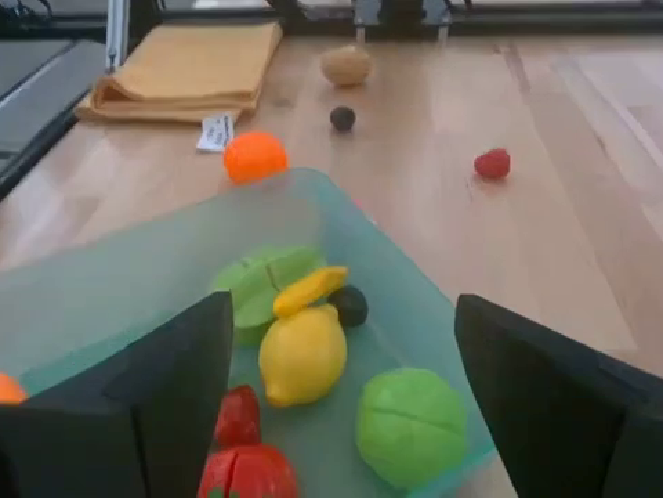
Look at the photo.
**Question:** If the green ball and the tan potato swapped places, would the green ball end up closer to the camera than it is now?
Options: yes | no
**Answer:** no

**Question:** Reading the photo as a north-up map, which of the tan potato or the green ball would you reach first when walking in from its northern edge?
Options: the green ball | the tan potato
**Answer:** the tan potato

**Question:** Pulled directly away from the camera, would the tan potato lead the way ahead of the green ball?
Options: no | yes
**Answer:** yes

